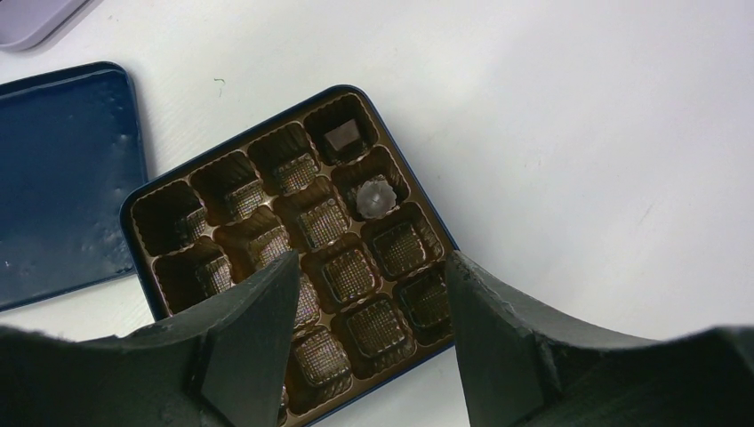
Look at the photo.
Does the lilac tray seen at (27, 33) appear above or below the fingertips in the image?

In the image, the lilac tray seen at (27, 33) is above the fingertips.

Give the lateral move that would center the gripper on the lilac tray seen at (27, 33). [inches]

My estimate is 12 inches to the left.

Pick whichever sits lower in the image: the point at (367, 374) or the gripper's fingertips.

The point at (367, 374) is lower in the image.

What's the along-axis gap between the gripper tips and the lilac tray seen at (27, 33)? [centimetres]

26 centimetres along the approach axis.

